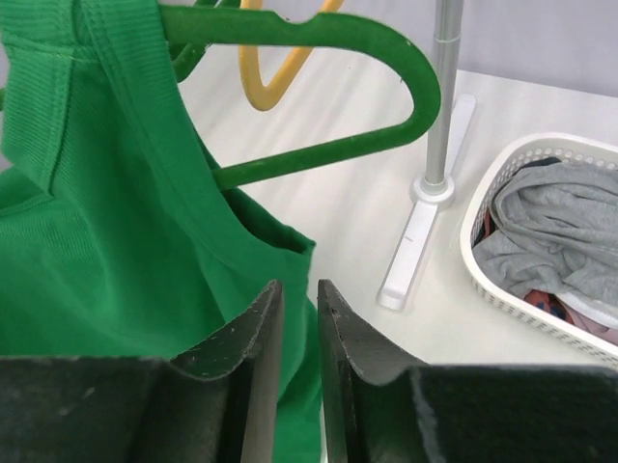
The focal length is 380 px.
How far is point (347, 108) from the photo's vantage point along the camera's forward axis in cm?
65.6

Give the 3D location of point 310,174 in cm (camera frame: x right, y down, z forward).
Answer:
(0.2, -9.6, 60.1)

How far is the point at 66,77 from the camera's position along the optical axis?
124 millimetres

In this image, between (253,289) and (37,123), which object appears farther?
(253,289)

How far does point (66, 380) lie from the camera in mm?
33

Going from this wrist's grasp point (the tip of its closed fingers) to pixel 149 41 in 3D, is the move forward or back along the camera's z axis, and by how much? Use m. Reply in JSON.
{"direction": "back", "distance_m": 0.020}

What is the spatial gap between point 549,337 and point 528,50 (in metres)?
0.44

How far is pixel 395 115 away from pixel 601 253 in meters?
0.37

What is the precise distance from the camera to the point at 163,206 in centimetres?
16.7

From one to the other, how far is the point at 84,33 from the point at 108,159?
0.04 metres

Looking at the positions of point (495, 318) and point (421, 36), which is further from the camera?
point (421, 36)

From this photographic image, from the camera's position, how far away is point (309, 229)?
0.56 meters

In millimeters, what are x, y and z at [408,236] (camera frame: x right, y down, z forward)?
(133, 3, 503)

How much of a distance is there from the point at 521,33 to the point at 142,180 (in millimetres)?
632

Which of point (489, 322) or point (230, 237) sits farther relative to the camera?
point (489, 322)

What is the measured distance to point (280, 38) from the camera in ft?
0.43

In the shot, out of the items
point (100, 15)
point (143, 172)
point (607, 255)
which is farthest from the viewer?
point (607, 255)

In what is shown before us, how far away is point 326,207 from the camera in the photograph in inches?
22.33

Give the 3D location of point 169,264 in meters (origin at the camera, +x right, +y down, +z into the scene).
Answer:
(-0.071, 0.015, 0.194)

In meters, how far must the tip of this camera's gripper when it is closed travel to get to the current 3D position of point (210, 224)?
0.05

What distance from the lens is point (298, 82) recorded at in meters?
0.71

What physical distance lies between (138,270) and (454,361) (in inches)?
15.06

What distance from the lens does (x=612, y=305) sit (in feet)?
1.22

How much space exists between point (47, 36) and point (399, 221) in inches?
18.51

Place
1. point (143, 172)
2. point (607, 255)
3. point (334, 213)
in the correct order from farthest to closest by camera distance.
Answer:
point (334, 213) > point (607, 255) > point (143, 172)

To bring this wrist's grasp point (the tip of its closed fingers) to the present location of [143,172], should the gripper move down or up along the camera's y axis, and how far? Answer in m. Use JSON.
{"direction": "up", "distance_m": 0.046}

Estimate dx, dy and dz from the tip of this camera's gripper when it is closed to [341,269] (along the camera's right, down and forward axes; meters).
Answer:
(0.048, 0.027, 0.367)
